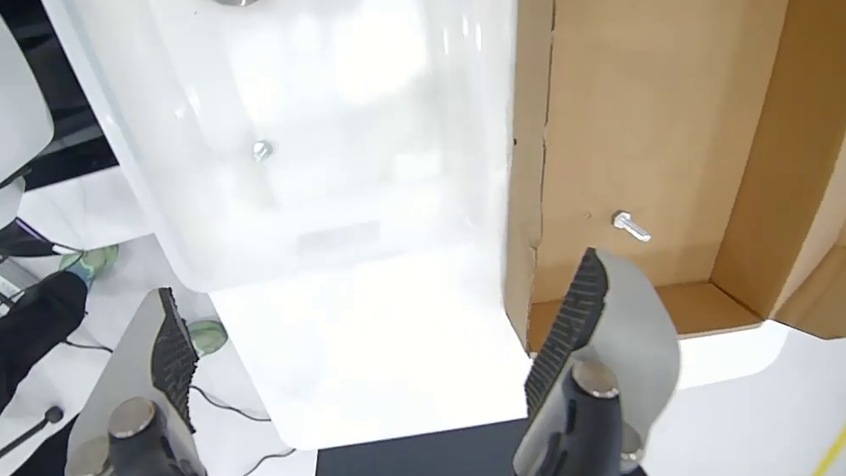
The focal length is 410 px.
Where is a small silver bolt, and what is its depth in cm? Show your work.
Location: (622, 218)
Endpoints: (615, 213), (644, 242)
Size in the image = √((644 − 615)² + (242 − 213)²) = 41 px
Real size ≈ 3.4 cm
Depth = focal length × real size ÷ size in the image = 410 × 3.4 ÷ 41 = 34.0 cm
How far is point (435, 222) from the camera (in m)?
0.351
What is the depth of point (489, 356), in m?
0.431
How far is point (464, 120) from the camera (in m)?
0.306
